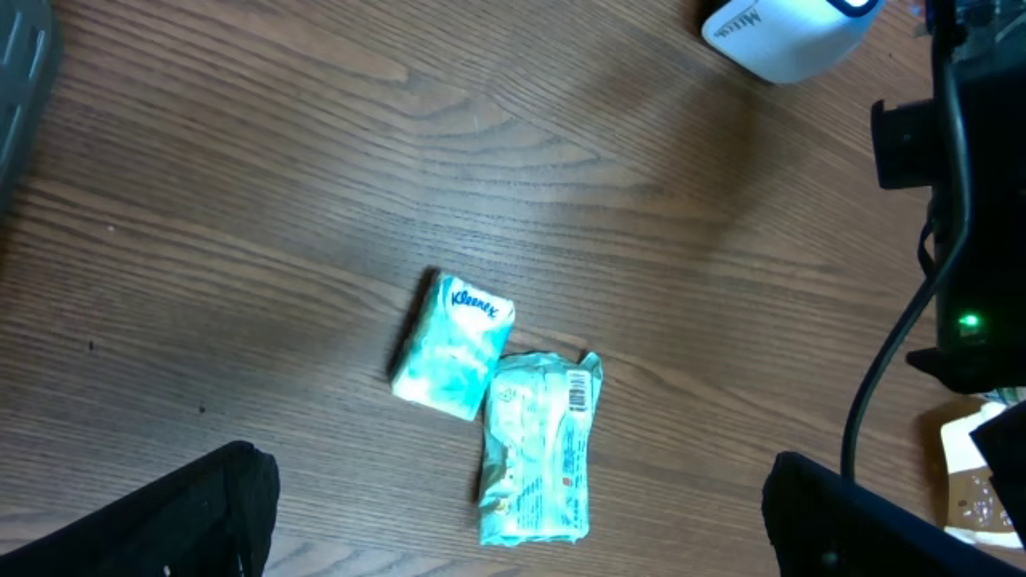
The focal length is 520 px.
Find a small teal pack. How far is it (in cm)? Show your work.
Position in the image: (443, 375)
Edges: (429, 406), (479, 289)
Apparent size = √((479 − 429)² + (406 − 289)²) = 127 px
Physical size ≈ 7.2 cm
Distance from the camera = focal length × physical size / apparent size = 520 × 7.2 / 127 = 29.5 cm
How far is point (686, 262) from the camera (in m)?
0.378
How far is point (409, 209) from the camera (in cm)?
31.0
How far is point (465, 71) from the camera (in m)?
0.313
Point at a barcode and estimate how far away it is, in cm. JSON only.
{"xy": [579, 377], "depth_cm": 33.2}
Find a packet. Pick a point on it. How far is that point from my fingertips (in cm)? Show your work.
Where the fingertips would meet: pixel (509, 472), depth ≈ 9.5 cm
Packet: pixel (542, 390), depth ≈ 32.3 cm
Ahead = object depth − fingertip depth = 32.3 − 9.5 = 22.8 cm
Right of the fingertips ≈ 1.8 cm
Down from the fingertips ≈ 2.9 cm
Total distance = √(ahead² + right² + down²) = √(22.8² + 1.8² + 2.9²) = 23.1 cm
